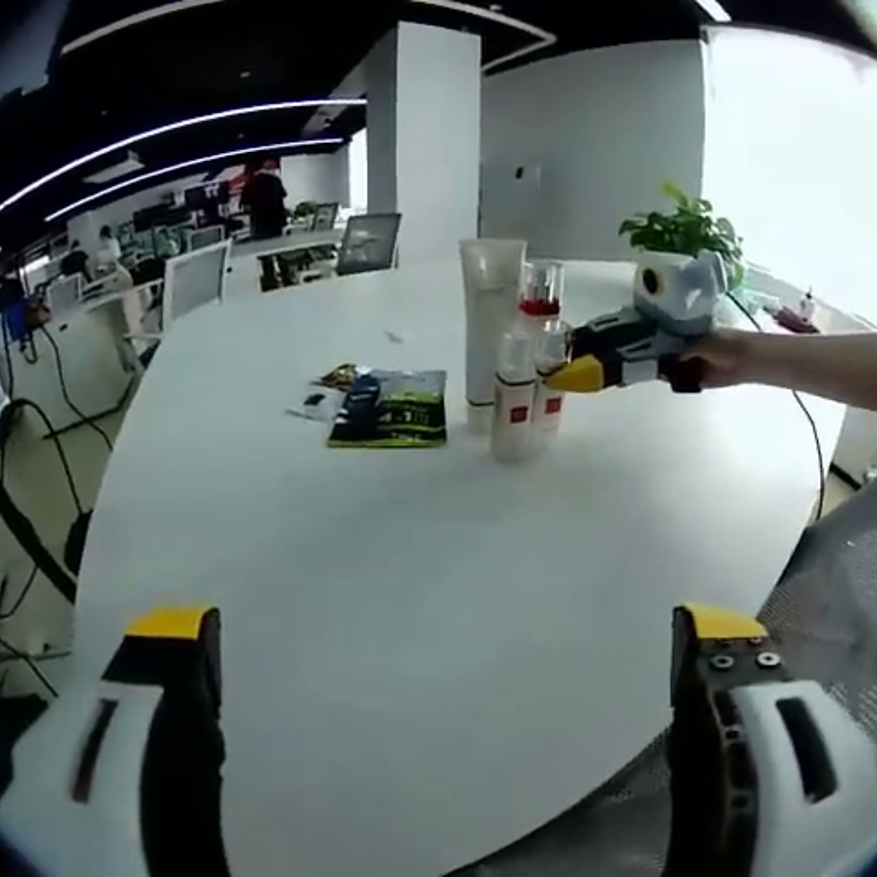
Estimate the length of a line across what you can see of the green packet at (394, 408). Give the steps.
Real size ≈ 11.6 cm
Edges: (340, 408), (444, 408)
Size in the image = 444 - 340 = 104 px
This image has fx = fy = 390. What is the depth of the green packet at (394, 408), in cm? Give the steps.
Distance = focal length × real size / size in the image = 390 × 11.6 / 104 = 43.5 cm
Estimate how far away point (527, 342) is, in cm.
28.8
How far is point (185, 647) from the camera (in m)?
0.070
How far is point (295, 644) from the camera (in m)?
0.201
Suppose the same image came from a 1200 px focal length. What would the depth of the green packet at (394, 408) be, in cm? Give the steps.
Distance = focal length × real size / size in the image = 1200 × 11.6 / 104 = 133.8 cm
